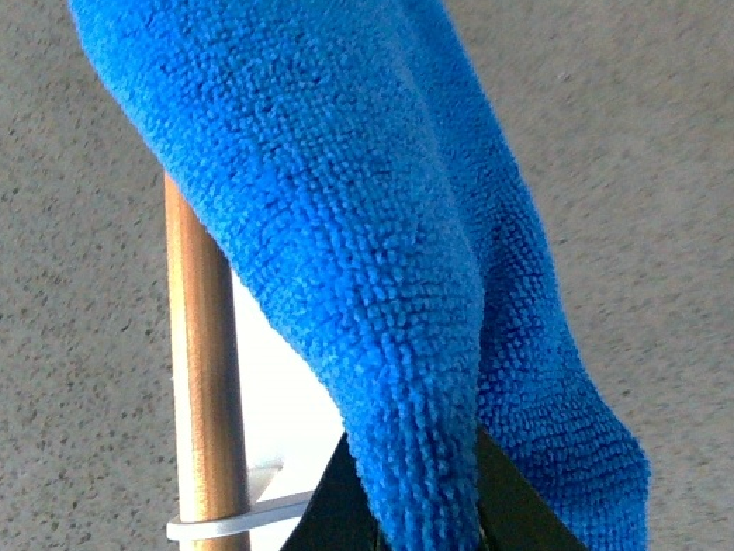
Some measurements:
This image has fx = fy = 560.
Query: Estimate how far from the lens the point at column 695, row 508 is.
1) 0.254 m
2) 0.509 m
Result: 1) 0.254 m
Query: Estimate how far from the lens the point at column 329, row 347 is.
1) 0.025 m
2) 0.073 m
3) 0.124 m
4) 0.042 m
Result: 2) 0.073 m
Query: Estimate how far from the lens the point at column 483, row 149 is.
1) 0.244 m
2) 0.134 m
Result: 2) 0.134 m
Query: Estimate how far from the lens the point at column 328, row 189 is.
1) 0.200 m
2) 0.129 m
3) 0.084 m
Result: 3) 0.084 m
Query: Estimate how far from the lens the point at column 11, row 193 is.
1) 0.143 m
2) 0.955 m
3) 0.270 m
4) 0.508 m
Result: 3) 0.270 m
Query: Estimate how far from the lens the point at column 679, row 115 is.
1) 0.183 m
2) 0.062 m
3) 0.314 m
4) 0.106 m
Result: 3) 0.314 m
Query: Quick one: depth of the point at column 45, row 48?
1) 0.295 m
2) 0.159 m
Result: 1) 0.295 m
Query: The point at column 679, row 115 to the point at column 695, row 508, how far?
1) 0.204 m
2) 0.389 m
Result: 1) 0.204 m
